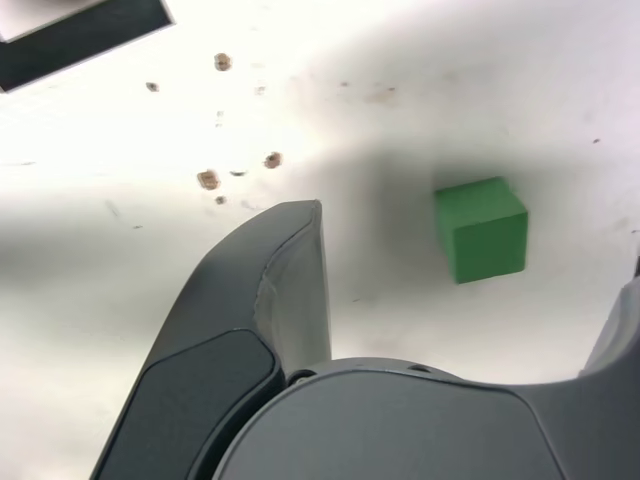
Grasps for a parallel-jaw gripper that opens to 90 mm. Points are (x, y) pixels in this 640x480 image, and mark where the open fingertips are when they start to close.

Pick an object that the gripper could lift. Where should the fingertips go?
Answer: [[413, 225], [530, 211]]

